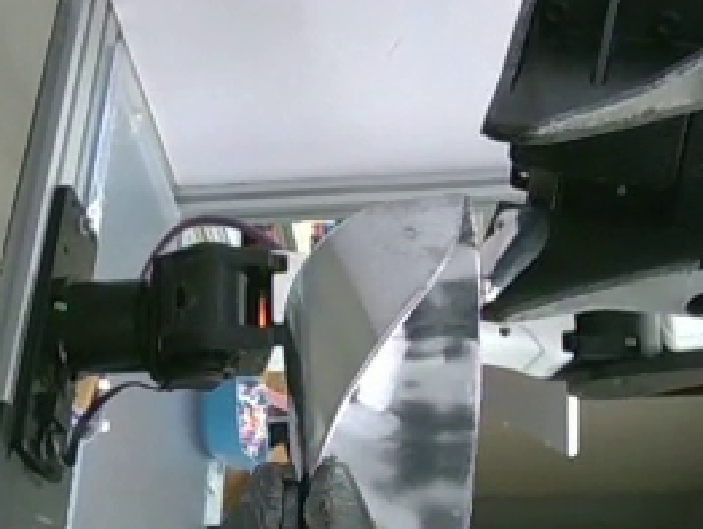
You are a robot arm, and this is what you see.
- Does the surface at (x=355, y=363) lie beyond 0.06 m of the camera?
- yes
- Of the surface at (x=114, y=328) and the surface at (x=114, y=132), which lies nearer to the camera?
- the surface at (x=114, y=328)
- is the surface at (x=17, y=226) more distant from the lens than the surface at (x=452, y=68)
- no
